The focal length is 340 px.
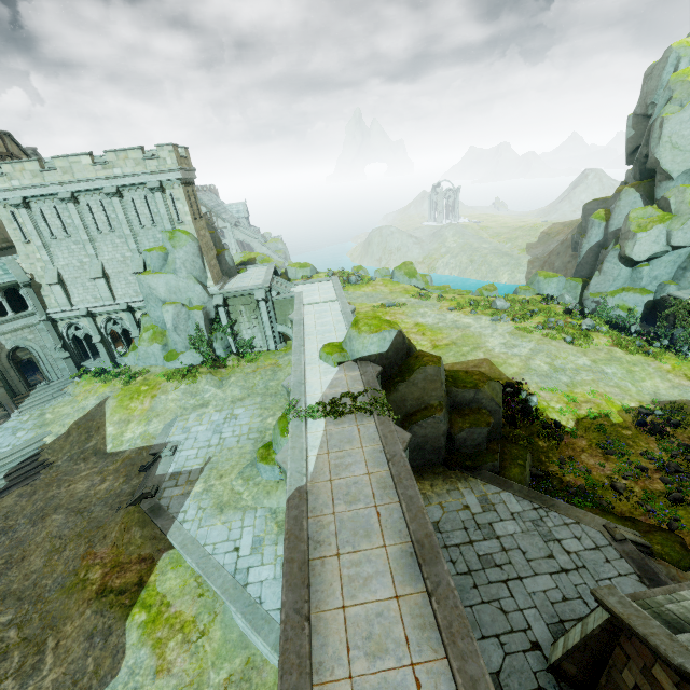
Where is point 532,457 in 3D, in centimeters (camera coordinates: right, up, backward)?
(1034, -623, -1908)

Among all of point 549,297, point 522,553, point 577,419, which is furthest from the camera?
point 549,297

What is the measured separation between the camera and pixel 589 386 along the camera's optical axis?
2330 centimetres

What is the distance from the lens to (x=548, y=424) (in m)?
19.9

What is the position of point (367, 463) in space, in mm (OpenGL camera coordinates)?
(786, -4200, -12273)

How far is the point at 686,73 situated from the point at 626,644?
41540 mm

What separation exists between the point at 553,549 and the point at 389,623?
932 centimetres

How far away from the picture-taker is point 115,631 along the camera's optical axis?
13.7 metres

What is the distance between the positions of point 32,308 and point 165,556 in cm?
2434

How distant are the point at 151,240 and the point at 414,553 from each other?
2842 centimetres

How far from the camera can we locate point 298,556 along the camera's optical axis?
927 centimetres

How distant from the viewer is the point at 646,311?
3064 centimetres

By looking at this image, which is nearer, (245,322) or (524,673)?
(524,673)

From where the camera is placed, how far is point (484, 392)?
18.2m

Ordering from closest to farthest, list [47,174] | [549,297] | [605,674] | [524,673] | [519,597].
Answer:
[605,674] → [524,673] → [519,597] → [47,174] → [549,297]

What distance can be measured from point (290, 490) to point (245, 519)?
22.3ft

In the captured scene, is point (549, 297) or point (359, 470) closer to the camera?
point (359, 470)

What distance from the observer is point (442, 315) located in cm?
3475

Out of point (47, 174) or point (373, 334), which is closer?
point (373, 334)

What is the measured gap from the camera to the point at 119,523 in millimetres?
17594

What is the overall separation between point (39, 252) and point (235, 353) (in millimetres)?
16432

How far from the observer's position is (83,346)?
3572 cm

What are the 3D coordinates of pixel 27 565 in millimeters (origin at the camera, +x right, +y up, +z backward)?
(-15645, -10864, -17000)
